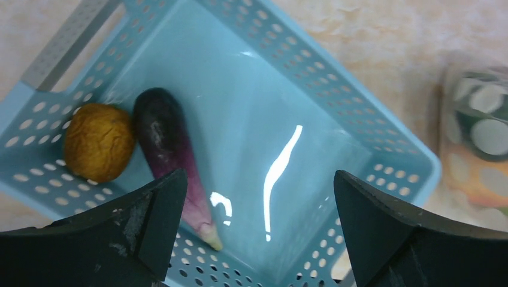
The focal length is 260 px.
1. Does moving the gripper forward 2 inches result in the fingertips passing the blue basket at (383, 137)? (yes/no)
No.
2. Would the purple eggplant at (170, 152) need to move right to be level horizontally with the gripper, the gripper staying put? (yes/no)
Yes.
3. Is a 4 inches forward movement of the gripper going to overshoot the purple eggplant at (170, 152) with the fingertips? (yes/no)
Yes.
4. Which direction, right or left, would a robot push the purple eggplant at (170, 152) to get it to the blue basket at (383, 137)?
right
